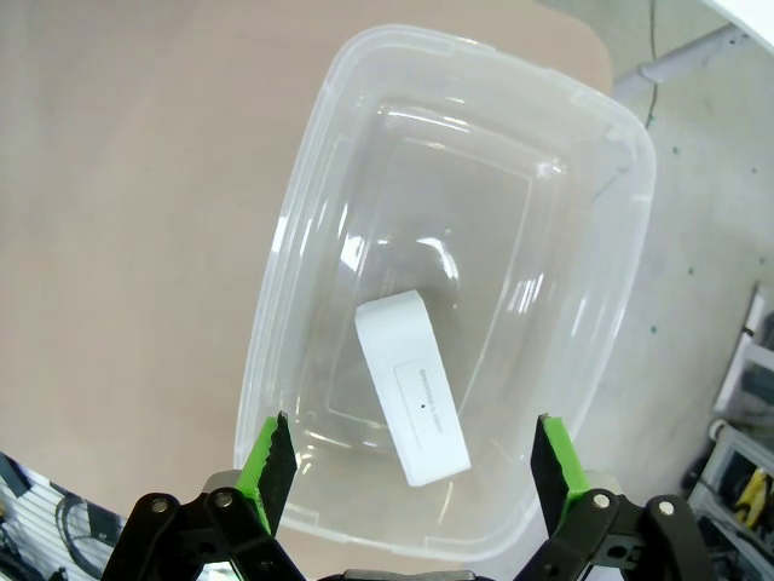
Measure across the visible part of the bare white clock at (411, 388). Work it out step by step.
Physical size ≈ 4.7 cm
Endpoints: (379, 399), (447, 378)
Size in pixels = √((447 - 379)² + (399 - 378)²) = 71 px
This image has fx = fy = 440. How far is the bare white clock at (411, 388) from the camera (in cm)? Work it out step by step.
Depth = focal length · physical size / size in pixels = 440 · 4.7 / 71 = 29.1 cm
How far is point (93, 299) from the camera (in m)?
0.347
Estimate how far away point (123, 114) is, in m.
0.317
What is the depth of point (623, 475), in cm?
140.8
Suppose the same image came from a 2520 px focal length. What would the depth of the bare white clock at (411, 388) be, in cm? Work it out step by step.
Depth = focal length · physical size / size in pixels = 2520 · 4.7 / 71 = 166.8 cm
